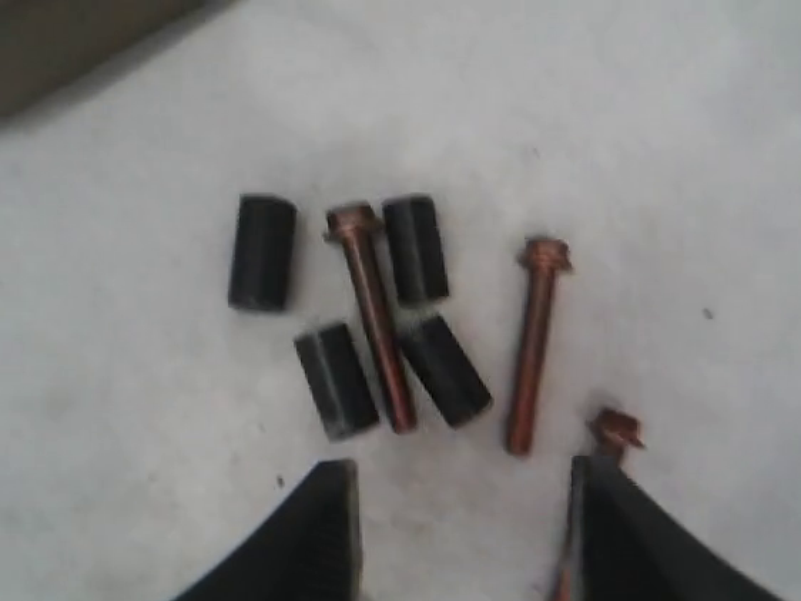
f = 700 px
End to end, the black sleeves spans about 4 centimetres.
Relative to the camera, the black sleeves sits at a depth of 21 centimetres.
